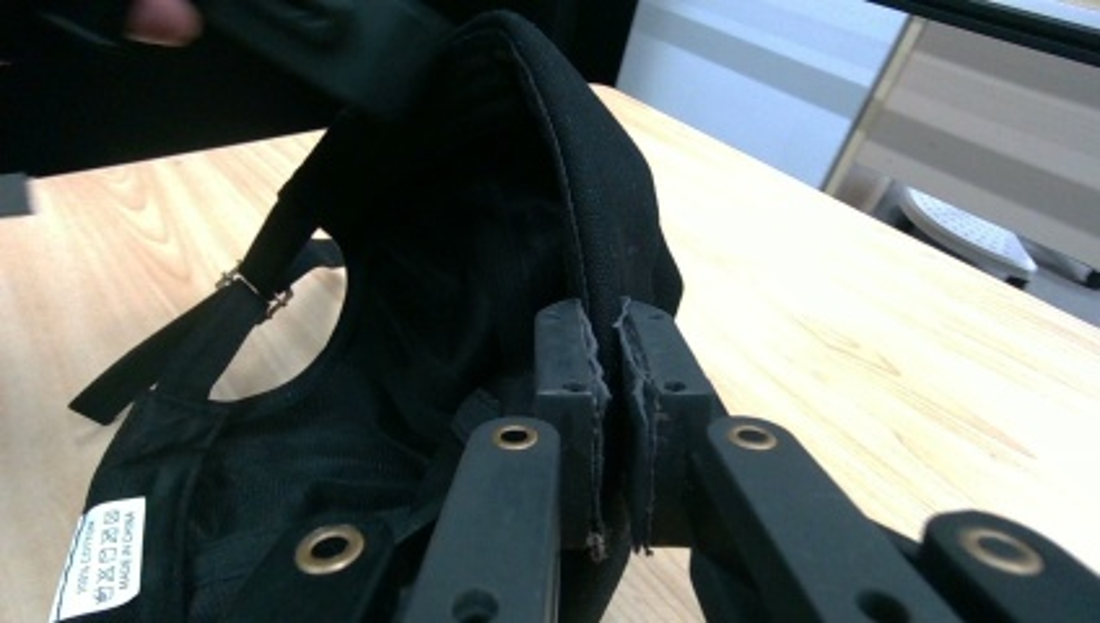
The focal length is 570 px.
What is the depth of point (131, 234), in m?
0.31
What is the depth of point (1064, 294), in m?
1.57
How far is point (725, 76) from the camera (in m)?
1.40
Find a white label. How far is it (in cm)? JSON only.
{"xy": [97, 551], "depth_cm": 17.0}
